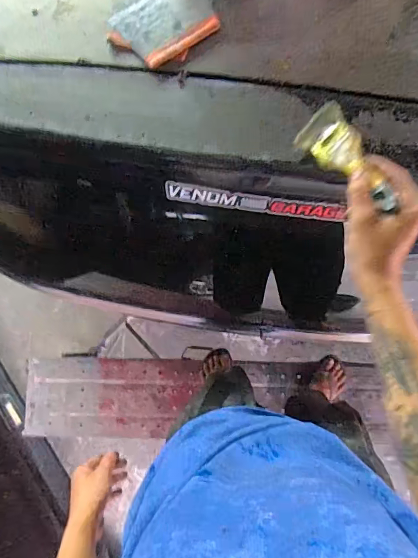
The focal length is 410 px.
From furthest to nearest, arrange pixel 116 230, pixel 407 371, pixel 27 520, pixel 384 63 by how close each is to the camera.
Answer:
pixel 27 520, pixel 116 230, pixel 384 63, pixel 407 371

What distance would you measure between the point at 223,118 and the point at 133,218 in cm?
92.2

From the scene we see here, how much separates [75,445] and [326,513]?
219.2 centimetres

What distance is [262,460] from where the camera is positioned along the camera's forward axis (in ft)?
1.610

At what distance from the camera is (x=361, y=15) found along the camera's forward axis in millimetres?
569

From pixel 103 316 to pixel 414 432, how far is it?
215.0 centimetres

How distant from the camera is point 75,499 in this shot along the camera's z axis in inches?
23.06

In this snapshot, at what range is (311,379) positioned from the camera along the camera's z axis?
1.337 meters

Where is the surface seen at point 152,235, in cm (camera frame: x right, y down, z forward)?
(-20.7, -15.8, 150.0)

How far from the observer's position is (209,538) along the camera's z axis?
0.297 metres

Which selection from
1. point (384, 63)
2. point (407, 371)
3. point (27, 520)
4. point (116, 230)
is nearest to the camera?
point (407, 371)

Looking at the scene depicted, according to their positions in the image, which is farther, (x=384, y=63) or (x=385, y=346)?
(x=384, y=63)

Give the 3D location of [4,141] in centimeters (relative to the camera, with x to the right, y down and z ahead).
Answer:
(-56.0, -37.7, 112.7)

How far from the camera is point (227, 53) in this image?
0.574 m

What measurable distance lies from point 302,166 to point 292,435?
0.365 metres

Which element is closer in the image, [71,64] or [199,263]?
[71,64]

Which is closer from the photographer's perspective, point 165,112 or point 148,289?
point 165,112

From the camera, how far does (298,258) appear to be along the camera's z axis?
1384mm

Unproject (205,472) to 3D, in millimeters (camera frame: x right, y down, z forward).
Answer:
(-4, 204, 440)

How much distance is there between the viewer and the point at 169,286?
1.575 m

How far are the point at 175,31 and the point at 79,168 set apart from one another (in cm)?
82.2

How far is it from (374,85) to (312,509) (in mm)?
530

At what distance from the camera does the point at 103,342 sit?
5.389ft
